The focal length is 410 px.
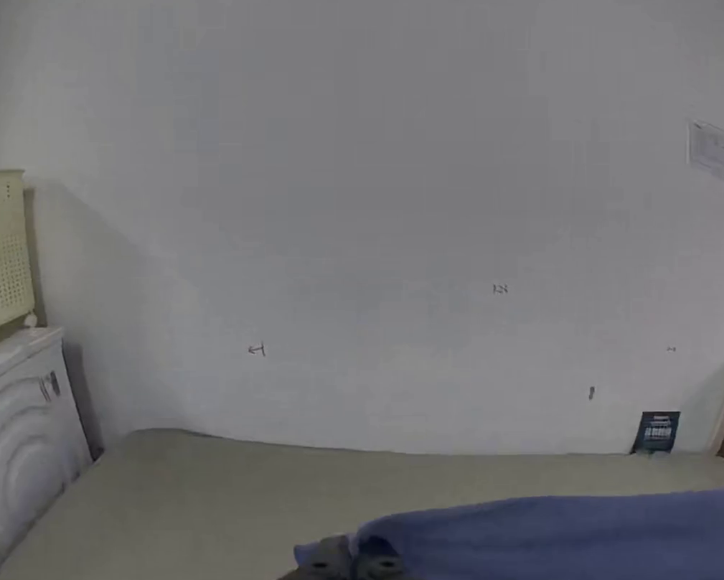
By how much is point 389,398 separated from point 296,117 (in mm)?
780

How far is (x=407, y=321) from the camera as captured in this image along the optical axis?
1052 mm

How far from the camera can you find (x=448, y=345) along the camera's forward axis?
1.058 meters

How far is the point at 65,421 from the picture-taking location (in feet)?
3.125

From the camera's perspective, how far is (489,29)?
2.975 feet

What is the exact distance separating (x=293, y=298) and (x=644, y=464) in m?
1.168

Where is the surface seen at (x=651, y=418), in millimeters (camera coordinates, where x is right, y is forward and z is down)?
(950, 1063, 372)

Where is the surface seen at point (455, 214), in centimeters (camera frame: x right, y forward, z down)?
(23.0, 100.0, -19.4)

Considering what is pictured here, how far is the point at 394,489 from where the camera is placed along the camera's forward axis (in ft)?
2.951

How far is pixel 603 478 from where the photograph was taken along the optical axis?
0.921 m

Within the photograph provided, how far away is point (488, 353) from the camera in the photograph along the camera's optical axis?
105.5 cm

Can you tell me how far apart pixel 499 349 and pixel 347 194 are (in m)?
0.566

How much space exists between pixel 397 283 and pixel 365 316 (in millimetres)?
120

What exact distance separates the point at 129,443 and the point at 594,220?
57.00 inches

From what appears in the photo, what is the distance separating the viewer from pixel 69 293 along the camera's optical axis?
108.6 cm

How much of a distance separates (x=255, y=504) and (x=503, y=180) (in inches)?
38.85

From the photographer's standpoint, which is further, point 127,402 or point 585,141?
point 127,402

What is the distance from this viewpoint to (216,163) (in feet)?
3.283

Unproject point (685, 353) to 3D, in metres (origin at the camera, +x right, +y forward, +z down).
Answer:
(1.029, 1.021, 0.147)
